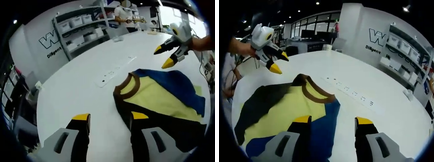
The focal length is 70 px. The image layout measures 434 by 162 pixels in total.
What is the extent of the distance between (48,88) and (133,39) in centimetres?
102.3

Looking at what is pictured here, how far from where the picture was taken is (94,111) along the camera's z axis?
0.707 ft

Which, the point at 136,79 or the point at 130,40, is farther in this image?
the point at 130,40

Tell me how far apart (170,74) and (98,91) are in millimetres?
323

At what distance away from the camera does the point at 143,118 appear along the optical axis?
0.08m

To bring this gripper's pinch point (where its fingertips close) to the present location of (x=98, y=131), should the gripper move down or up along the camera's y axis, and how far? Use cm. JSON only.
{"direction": "down", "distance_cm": 9.2}

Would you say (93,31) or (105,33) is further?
(105,33)

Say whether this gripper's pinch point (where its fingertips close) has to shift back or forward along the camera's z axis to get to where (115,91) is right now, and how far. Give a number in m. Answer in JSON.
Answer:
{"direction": "forward", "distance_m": 0.077}

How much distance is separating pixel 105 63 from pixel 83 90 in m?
0.21

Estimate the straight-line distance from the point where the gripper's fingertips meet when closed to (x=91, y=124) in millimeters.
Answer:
113

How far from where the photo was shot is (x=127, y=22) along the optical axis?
1023 mm

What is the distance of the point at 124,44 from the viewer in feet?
2.11

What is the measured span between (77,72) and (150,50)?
54.6 cm

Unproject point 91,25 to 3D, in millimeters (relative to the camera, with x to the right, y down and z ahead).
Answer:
(-659, -2063, 2024)

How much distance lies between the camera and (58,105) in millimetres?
266

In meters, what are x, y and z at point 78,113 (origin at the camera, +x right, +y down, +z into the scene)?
(-0.110, 0.117, 0.222)

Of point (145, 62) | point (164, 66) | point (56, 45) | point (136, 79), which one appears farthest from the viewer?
point (56, 45)

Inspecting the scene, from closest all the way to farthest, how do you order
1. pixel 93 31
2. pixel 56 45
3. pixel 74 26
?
pixel 74 26 < pixel 56 45 < pixel 93 31

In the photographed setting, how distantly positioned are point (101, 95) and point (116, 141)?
0.17 meters

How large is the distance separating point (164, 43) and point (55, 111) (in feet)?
1.85

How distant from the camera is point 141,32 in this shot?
1.08 metres

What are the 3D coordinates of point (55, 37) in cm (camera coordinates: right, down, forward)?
(-163.6, -133.5, 139.8)

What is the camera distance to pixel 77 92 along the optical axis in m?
0.30

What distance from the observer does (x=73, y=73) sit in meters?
0.45

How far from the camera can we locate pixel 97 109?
219 millimetres

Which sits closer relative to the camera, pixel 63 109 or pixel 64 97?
pixel 63 109

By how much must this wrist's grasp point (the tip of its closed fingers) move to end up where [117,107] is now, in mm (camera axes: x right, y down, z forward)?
(27, 23, 67)
